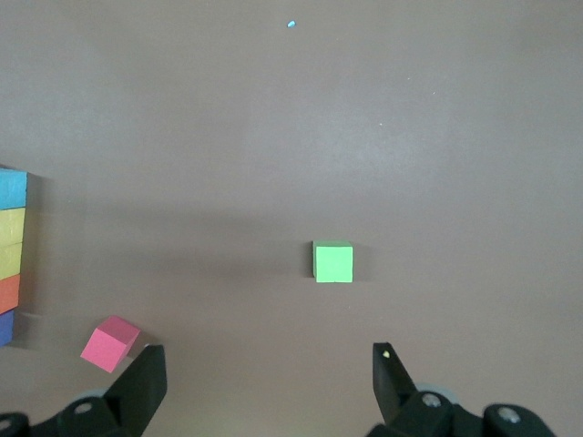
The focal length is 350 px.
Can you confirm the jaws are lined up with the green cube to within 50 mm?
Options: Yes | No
No
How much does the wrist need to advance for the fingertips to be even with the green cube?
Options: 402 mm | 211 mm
402 mm
